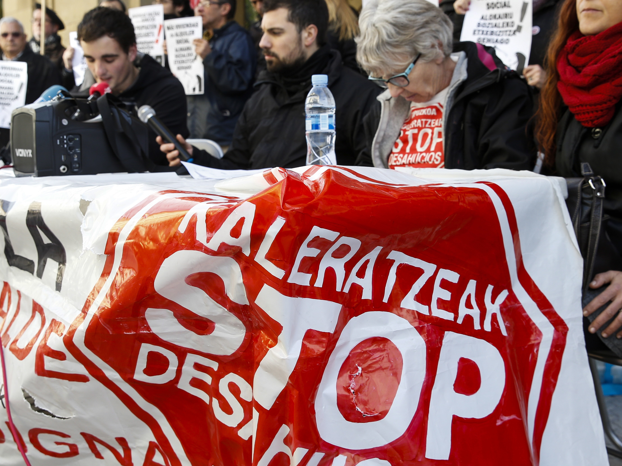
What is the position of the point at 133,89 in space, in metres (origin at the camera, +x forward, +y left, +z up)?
(4.05, 0.98, 0.80)

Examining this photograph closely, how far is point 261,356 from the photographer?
118cm

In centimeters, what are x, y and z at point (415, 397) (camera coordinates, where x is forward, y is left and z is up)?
(123, -18, -28)

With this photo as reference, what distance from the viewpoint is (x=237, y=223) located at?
1.16m

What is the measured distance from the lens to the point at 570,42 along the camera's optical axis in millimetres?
2155

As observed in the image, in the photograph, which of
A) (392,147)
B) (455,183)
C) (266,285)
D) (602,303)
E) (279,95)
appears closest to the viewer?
(266,285)

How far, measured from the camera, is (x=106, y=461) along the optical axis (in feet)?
5.11

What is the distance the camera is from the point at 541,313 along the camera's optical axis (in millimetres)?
1419

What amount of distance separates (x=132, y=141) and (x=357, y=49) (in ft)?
3.20

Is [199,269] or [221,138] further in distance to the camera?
[221,138]

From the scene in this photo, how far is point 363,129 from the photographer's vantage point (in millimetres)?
3203

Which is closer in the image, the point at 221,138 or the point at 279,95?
the point at 279,95

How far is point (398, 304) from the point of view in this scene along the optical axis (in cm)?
125

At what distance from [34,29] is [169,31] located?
9.83ft

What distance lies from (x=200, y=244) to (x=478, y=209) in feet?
1.69

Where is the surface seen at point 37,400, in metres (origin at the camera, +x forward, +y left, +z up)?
(1.66, 0.62, -0.38)

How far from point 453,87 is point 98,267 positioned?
1671 mm

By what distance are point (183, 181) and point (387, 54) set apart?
1102 millimetres

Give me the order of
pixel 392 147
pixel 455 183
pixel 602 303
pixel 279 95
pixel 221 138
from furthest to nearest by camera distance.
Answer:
pixel 221 138 → pixel 279 95 → pixel 392 147 → pixel 602 303 → pixel 455 183

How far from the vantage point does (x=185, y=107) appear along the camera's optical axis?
13.6 feet

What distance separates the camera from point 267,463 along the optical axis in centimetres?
116

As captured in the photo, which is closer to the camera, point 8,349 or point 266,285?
point 266,285

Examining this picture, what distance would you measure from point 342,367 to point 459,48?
6.49 feet
